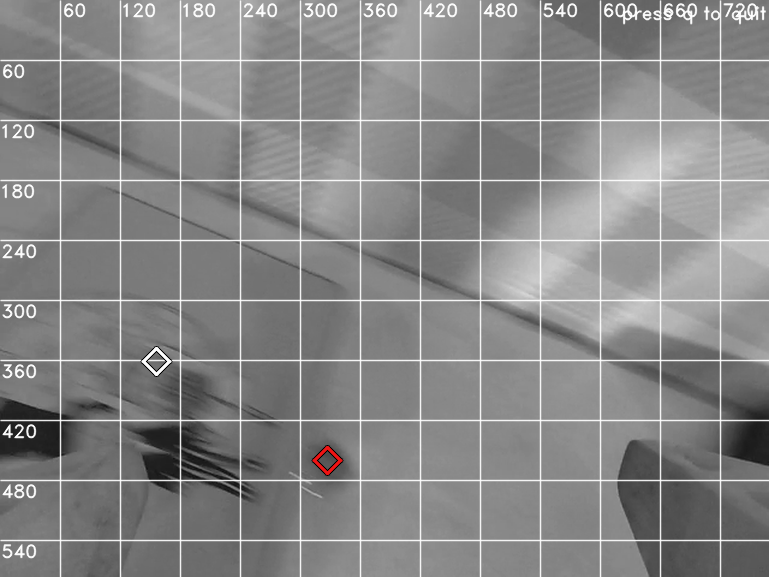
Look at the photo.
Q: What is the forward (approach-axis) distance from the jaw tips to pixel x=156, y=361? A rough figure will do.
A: About 14 cm.
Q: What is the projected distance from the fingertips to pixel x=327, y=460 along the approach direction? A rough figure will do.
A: About 18 cm.
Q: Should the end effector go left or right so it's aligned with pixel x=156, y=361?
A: Left.
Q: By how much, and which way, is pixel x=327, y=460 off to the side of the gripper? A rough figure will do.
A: Left by 4 cm.
